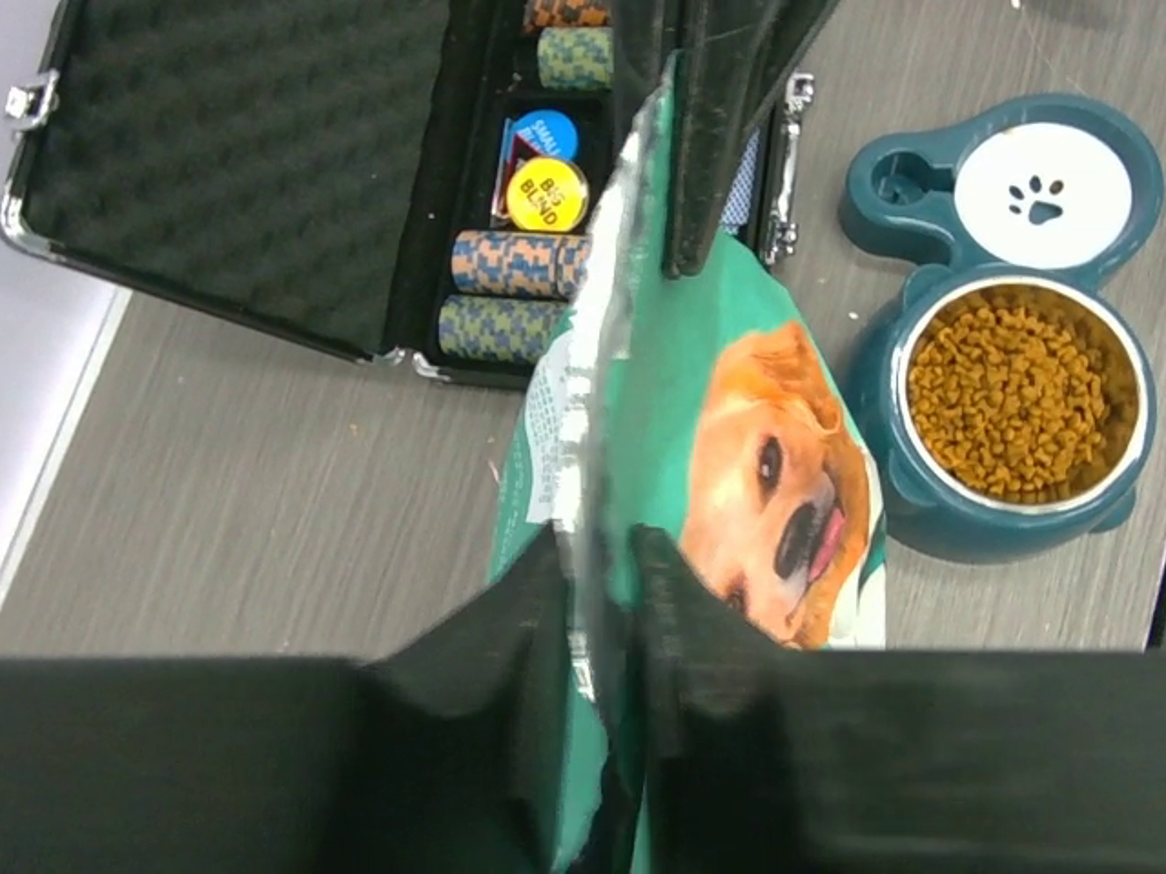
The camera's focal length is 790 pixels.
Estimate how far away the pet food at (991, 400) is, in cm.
39.9
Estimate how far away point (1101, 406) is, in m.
0.39
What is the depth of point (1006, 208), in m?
0.45
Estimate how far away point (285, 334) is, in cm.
44.3
